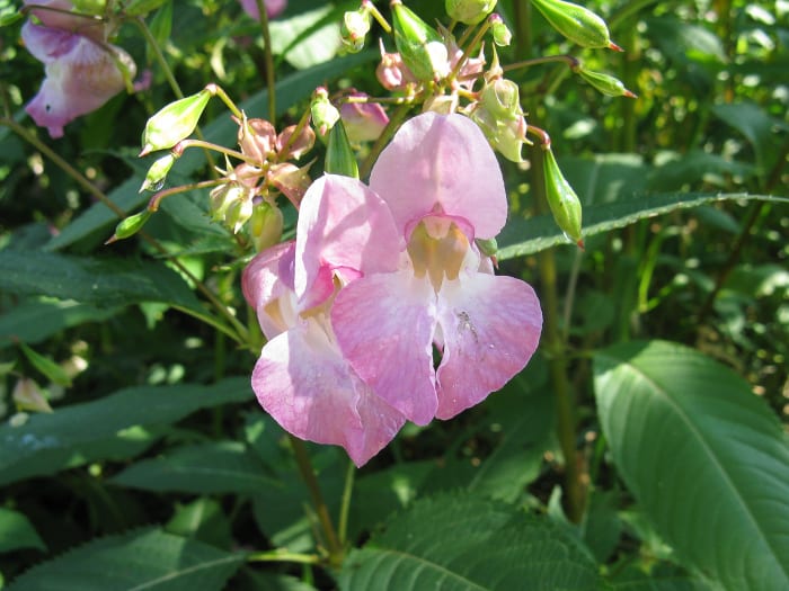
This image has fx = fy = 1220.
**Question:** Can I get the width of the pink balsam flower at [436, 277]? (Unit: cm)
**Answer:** A grasp on the pink balsam flower at [436, 277] requires a jaw opening of about 2.3 centimetres.

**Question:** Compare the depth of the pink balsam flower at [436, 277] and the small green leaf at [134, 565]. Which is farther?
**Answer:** Between the small green leaf at [134, 565] and the pink balsam flower at [436, 277], the one that lies farther from the camera is the small green leaf.

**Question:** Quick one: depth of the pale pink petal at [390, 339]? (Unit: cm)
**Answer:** The pale pink petal at [390, 339] appears at a camera distance of 14.1 centimetres.

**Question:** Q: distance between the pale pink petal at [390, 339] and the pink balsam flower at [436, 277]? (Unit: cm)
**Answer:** Between the pale pink petal at [390, 339] and the pink balsam flower at [436, 277], the distance is 1.2 centimetres.

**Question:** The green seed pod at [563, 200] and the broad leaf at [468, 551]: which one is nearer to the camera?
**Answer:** Comparing the green seed pod at [563, 200] and the broad leaf at [468, 551], the smaller distance from the camera belongs to the green seed pod.

